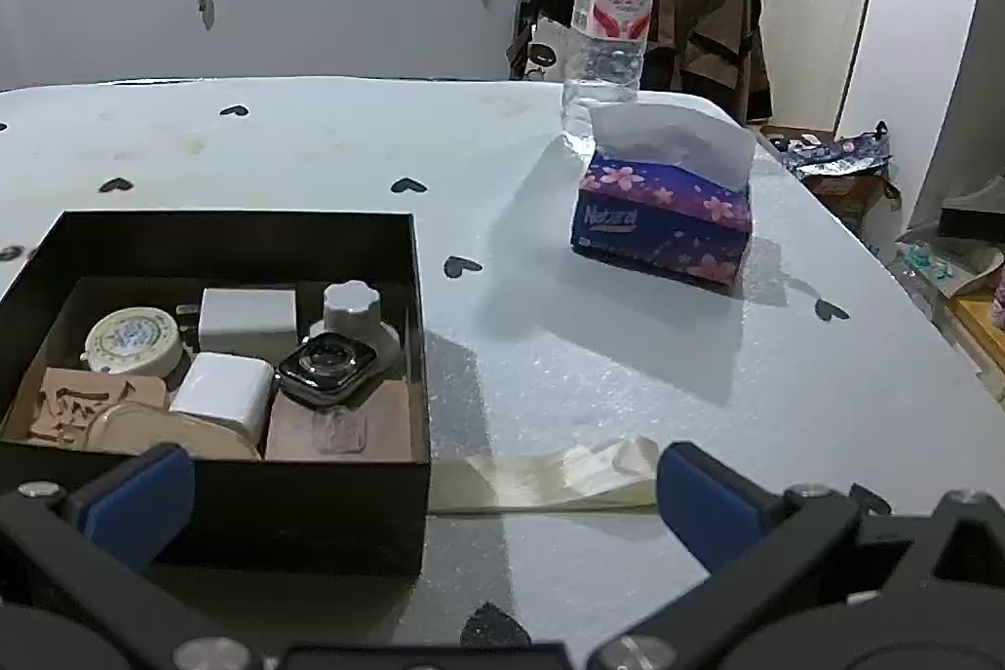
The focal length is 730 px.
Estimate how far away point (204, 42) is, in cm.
125.6
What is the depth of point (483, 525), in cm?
29.4
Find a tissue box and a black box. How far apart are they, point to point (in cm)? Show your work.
Tissue box: at (672, 219), depth ≈ 44.3 cm
Black box: at (330, 519), depth ≈ 24.6 cm
Offset in the image plane ≈ 22.3 cm
Depth offset = 44.3 - 24.6 = 19.7 cm
Straight-line distance = √(offset in the image plane² + depth offset²) = √(22.3² + 19.7²) = 29.8 cm
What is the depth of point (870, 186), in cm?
160.4
